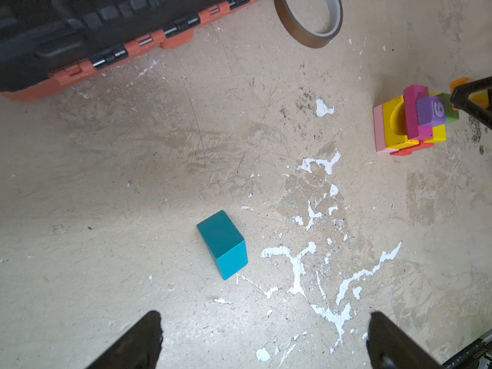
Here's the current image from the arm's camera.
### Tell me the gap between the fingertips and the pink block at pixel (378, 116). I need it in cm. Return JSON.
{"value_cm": 31.9}

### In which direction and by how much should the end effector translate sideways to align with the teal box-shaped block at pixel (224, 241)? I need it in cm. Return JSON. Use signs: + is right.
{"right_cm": -3.4}

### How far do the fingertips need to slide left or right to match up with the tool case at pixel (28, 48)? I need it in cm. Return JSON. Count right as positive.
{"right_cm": -13.3}

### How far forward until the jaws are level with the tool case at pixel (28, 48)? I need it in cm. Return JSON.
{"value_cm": 9.1}

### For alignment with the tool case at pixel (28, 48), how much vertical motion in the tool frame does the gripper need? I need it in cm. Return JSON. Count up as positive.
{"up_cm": 10.1}

